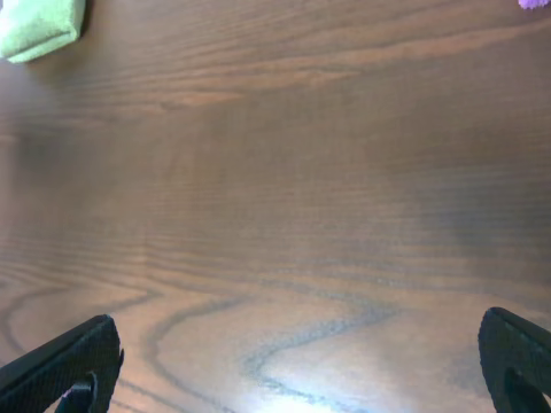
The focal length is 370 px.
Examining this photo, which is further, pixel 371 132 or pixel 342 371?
pixel 371 132

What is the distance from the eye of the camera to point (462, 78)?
0.25 m

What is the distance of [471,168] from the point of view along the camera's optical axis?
232mm

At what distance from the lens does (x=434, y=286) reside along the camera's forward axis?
8.73 inches

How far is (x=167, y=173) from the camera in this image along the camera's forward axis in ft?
1.16

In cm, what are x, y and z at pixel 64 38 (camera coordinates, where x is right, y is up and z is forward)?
(-28.0, 22.4, 50.3)

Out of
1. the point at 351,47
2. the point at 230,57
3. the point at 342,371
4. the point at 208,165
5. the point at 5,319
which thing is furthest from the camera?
the point at 5,319

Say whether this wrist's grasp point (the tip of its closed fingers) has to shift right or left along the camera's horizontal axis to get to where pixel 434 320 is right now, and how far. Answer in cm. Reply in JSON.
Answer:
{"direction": "right", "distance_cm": 9.1}

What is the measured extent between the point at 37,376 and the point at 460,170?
238 millimetres

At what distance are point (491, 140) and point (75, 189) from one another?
15.57 inches

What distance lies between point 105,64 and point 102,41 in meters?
0.04

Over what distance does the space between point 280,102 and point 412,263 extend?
17.2 centimetres

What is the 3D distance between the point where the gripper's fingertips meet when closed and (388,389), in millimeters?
156

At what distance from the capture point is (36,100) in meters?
0.51

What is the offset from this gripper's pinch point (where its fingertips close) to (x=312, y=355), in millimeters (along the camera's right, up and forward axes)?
(21, -63, 148)

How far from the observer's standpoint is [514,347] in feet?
0.24

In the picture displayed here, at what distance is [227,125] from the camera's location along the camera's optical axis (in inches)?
13.27

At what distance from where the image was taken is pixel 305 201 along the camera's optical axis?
0.28 meters

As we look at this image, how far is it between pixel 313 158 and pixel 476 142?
0.371 feet

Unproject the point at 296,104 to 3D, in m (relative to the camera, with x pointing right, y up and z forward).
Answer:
(0.018, 0.084, 0.309)

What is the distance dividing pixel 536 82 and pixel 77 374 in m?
0.28

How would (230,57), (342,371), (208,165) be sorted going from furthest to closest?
(230,57), (208,165), (342,371)

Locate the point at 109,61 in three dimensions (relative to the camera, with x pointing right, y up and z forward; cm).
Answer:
(-19.9, 17.5, 45.4)

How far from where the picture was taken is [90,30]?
498mm

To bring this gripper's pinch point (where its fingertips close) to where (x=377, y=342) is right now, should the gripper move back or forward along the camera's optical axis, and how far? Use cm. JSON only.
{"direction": "forward", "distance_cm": 13.2}

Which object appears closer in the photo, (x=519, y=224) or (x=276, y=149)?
(x=519, y=224)

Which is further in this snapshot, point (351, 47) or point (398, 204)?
point (351, 47)
